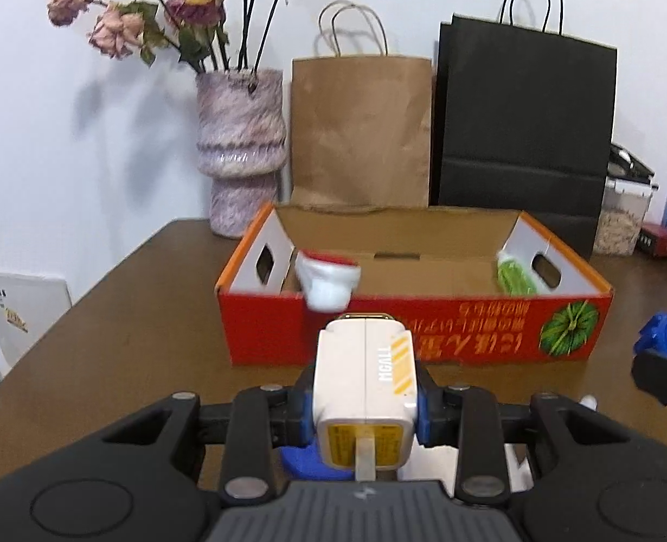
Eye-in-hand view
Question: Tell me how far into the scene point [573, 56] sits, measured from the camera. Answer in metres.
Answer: Point [573, 56] has a depth from the camera of 0.431m.

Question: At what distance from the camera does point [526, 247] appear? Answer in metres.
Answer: Point [526, 247] appears at a camera distance of 0.465m.

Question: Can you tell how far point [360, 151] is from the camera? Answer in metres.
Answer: The distance between the lens and point [360, 151] is 0.564m.

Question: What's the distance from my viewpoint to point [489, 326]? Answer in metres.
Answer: The camera is separated from point [489, 326] by 0.305m.

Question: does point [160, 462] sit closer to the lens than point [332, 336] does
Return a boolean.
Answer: true

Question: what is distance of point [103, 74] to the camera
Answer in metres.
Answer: The photo places point [103, 74] at a depth of 0.607m.

